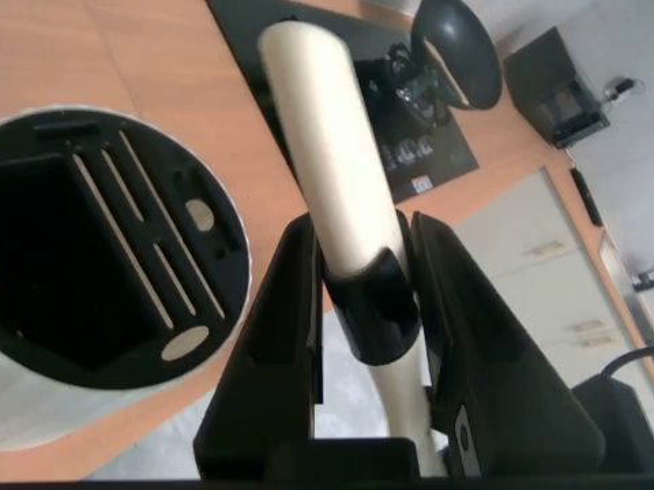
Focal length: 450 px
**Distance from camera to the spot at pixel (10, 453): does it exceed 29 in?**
No.

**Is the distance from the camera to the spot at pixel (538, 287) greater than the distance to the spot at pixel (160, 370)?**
Yes.

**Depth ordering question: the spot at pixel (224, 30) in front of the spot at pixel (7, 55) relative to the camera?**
No.

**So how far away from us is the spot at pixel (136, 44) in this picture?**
19.8 in.

